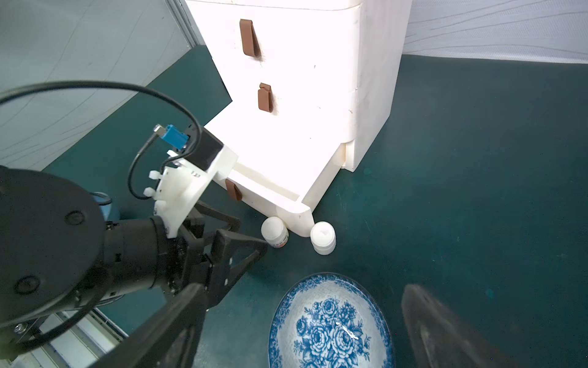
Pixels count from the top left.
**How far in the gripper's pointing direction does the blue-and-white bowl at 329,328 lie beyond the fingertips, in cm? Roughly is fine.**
Around 8 cm forward.

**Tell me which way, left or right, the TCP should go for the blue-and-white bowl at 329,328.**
Right, as far as I can tell.

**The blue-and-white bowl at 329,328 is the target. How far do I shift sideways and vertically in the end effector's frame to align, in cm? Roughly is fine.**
You'd move 4 cm right and 16 cm down.

